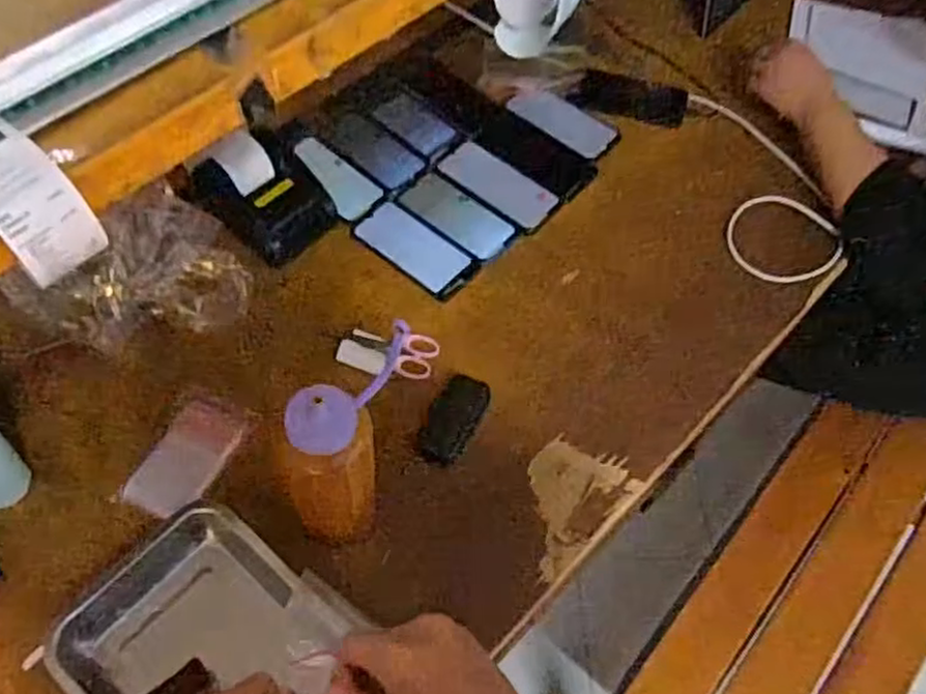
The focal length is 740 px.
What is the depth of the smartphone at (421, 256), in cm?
94.8
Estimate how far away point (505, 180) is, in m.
1.000
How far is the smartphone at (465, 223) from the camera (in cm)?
97.3
